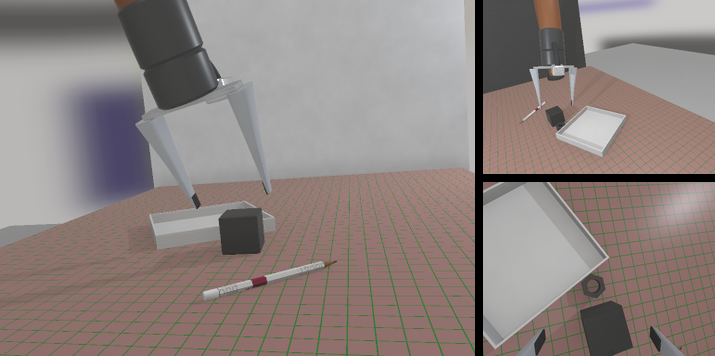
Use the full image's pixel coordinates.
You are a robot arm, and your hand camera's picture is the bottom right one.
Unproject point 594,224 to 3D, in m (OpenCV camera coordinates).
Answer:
(-0.006, -0.060, 0.174)

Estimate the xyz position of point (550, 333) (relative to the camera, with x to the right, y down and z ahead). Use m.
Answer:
(-0.057, 0.074, 0.148)

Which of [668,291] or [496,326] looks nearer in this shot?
[496,326]

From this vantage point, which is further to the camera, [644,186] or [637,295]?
[644,186]

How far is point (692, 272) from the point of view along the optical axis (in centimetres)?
19.3

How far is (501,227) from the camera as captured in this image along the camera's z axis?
149 millimetres

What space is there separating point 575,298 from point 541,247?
75mm

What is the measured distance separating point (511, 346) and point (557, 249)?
0.392 ft

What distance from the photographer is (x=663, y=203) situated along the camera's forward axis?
19.8cm

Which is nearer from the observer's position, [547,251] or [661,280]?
[547,251]

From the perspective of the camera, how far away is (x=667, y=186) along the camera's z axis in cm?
20.3

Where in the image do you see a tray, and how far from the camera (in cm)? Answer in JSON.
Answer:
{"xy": [529, 254], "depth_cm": 15.1}

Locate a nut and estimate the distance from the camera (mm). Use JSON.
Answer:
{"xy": [599, 289], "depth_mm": 152}

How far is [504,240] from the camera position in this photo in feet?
0.49

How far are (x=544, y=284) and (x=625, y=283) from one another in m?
0.10

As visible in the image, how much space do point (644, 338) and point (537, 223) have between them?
200mm

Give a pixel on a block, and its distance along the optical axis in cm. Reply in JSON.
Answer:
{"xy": [606, 329], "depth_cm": 12.0}

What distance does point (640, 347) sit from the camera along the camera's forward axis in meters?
0.17

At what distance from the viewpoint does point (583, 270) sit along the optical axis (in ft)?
0.53

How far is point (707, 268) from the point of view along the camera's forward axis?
0.20 metres
